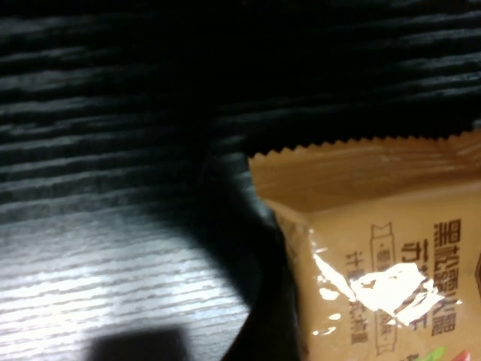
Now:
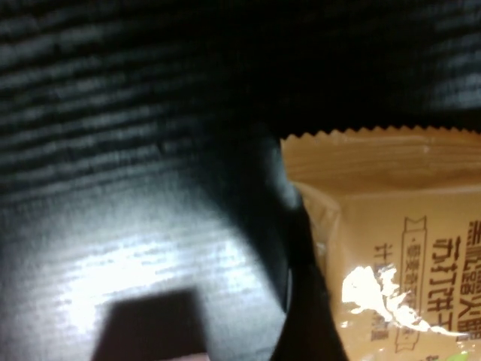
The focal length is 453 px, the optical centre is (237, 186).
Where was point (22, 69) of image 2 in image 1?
[54, 98]
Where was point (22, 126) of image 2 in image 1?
[43, 154]
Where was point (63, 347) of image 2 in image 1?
out of view
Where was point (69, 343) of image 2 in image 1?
out of view
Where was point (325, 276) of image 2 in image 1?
on the gripper
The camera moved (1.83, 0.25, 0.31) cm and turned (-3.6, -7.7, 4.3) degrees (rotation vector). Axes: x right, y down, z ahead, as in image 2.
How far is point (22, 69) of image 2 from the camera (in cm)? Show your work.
Match in image 1: (54, 98)
Lens distortion: small
Without the rotation = (54, 98) rotated by (3.6, 7.7, -4.3) degrees = (113, 84)
Disparity in x = 113 - 22 = 91 px
Pixels from centre = 113 - 237 = -124 px
Depth = (focal length * move right - pixels from centre * move ahead) / disparity = (453 * 1.83 - (-124) * 0.31) / 91 = (828.99 - (-38.44)) / 91 = 867.43 / 91 = 9.5 cm
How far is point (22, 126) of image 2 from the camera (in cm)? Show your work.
Match in image 1: (43, 154)
Lens distortion: small
Without the rotation = (43, 154) rotated by (3.6, 7.7, -4.3) degrees = (108, 139)
Disparity in x = 108 - 22 = 86 px
Pixels from centre = 108 - 237 = -129 px
Depth = (focal length * move right - pixels from centre * move ahead) / disparity = (453 * 1.83 - (-129) * 0.31) / 86 = (828.99 - (-39.99)) / 86 = 868.98 / 86 = 10.1 cm
